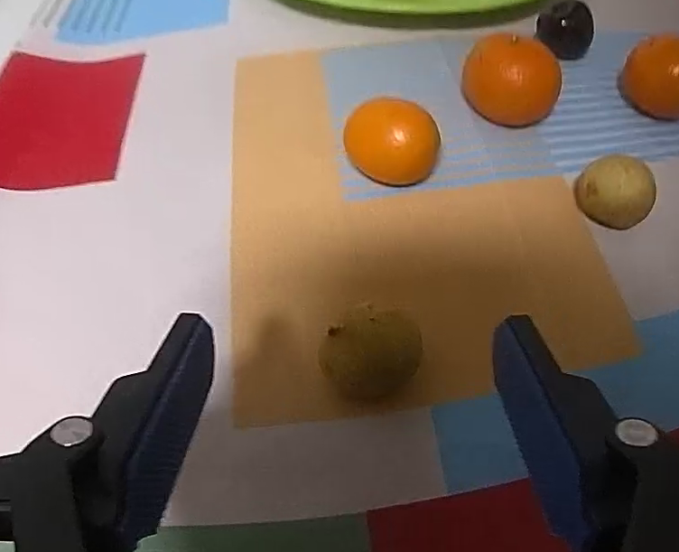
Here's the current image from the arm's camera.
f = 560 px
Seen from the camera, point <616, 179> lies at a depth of 170 mm.
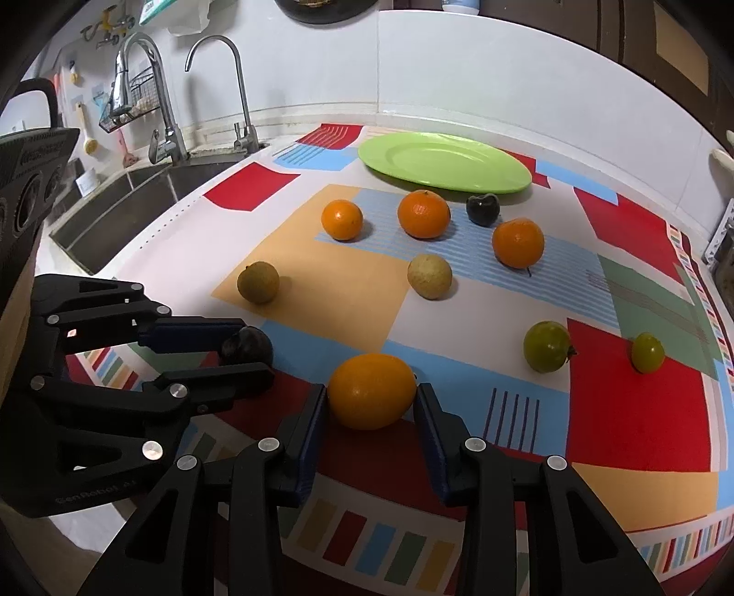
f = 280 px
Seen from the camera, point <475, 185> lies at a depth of 267 mm.
